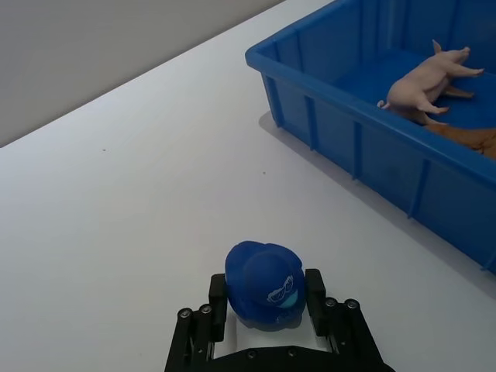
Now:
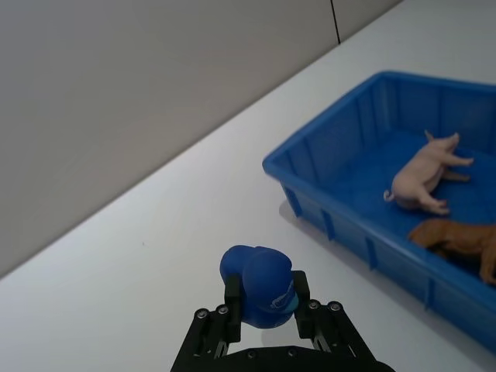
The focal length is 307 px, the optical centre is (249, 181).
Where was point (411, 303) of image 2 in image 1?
[393, 213]
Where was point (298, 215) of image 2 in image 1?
[280, 126]
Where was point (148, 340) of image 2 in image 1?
[98, 239]
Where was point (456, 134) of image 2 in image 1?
[466, 48]
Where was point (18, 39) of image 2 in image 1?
out of view
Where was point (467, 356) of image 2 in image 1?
[446, 263]
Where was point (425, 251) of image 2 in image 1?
[424, 131]
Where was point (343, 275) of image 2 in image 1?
[322, 184]
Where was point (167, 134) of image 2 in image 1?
[144, 42]
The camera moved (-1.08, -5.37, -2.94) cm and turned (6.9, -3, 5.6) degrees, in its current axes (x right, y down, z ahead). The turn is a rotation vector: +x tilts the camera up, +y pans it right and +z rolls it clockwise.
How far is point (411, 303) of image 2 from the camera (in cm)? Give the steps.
Same point in image 1: (393, 213)
Lens distortion: small
Without the rotation = (393, 213) rotated by (-6.9, 3, -5.6) degrees = (420, 237)
Shift in y = 237 - 303 = -66 px
Pixels from centre = 237 - 181 = 56 px
Depth = (focal length · move down - pixels from centre · move ahead) / shift = (307 · (-5.37) - 56 · (-2.94)) / (-66) = (-1648.59 - (-164.64)) / (-66) = -1483.95 / (-66) = 22.5 cm
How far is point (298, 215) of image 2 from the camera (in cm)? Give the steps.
Same point in image 1: (280, 126)
Lens distortion: small
Without the rotation = (280, 126) rotated by (-6.9, 3, -5.6) degrees = (292, 160)
Shift in y = 160 - 215 = -55 px
Pixels from centre = 160 - 181 = -21 px
Depth = (focal length · move down - pixels from centre · move ahead) / shift = (307 · (-5.37) - (-21) · (-2.94)) / (-55) = (-1648.59 - 61.74) / (-55) = -1710.33 / (-55) = 31.1 cm
